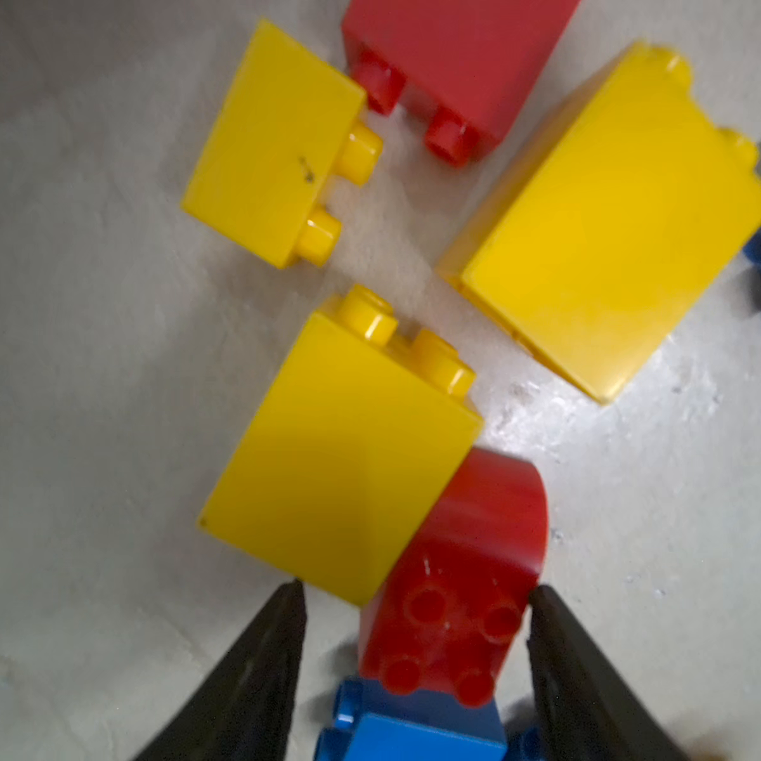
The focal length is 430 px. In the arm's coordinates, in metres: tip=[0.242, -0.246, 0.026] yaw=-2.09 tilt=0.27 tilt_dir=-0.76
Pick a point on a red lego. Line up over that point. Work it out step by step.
Red lego: at (461, 527)
Spot straight below the gripper: (412, 614)
Offset right in the image: about 0.010 m
Offset up in the image: about 0.022 m
Image right, in the arm's axes = (cos(yaw), sin(yaw)) = (cos(-2.09), sin(-2.09)) = (-0.496, -0.868)
Image up, in the arm's axes = (-sin(yaw), cos(yaw)) = (0.868, -0.496)
Move = offset right * image right + offset up * image up = 0.010 * (-0.496, -0.868) + 0.022 * (0.868, -0.496) = (0.014, -0.020) m
Target = tip + move = (0.242, -0.246) + (0.014, -0.020) = (0.256, -0.266) m
Length of the move = sqrt(0.014^2 + (-0.020)^2) = 0.024 m
Lined up to begin with (within 0.02 m)? 0.024 >= 0.02, so no
